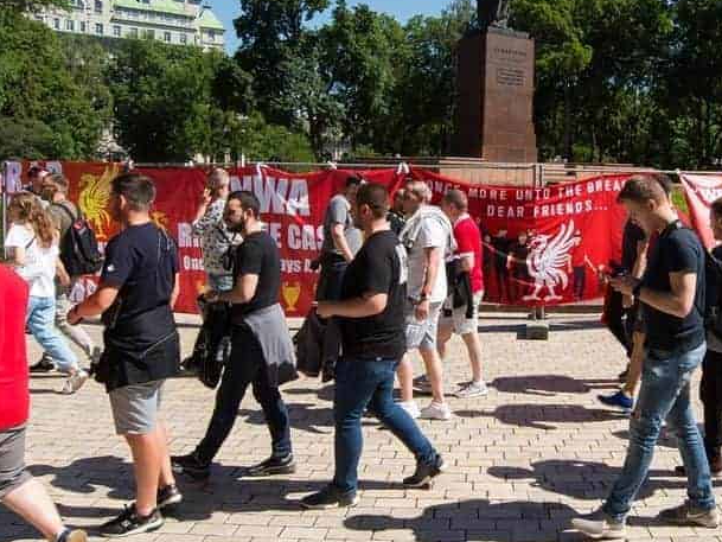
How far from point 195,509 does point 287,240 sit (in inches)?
215

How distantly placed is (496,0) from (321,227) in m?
7.56

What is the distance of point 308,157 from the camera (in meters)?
56.2

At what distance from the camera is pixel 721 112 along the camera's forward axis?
4510cm

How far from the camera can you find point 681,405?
160 inches

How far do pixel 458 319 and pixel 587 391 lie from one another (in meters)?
1.42

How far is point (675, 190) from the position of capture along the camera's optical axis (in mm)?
10961

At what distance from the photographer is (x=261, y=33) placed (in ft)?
198

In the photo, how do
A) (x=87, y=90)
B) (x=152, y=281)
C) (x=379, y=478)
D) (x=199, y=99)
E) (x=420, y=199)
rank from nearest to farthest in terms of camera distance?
(x=152, y=281) → (x=379, y=478) → (x=420, y=199) → (x=87, y=90) → (x=199, y=99)

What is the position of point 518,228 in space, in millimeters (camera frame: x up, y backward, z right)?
(507, -9471, 1875)

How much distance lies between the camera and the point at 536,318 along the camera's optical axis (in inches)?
388

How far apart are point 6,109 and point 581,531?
47012mm

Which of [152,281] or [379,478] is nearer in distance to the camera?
[152,281]

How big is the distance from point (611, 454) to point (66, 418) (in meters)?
4.17

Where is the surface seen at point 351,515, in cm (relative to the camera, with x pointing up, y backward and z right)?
(-136, -470, -4)

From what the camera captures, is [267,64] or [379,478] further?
[267,64]

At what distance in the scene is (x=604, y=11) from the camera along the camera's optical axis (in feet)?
151

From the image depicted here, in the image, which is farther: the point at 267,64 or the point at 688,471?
the point at 267,64

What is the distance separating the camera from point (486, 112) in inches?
557

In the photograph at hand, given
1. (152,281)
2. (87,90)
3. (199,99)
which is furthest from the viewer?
(199,99)

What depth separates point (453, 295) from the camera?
6857mm

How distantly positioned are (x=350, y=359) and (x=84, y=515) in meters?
1.71

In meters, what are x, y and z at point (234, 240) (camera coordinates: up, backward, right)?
(0.22, -5.68, -0.85)
